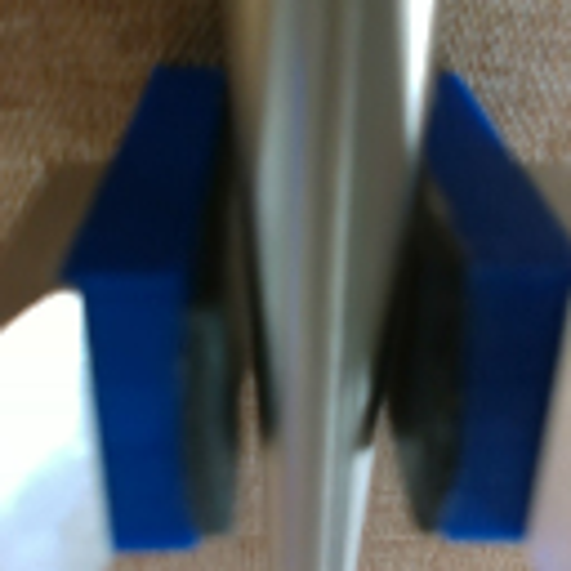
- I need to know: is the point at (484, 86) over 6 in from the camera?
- No.
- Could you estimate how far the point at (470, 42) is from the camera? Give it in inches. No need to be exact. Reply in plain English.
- Roughly 4 in from the viewpoint.
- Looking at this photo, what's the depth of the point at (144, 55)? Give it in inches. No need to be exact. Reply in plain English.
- I'd estimate 4 in.
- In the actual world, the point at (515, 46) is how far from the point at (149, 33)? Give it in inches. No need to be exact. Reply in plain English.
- About 2 in.
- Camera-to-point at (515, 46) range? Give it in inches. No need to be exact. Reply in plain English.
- About 4 in.
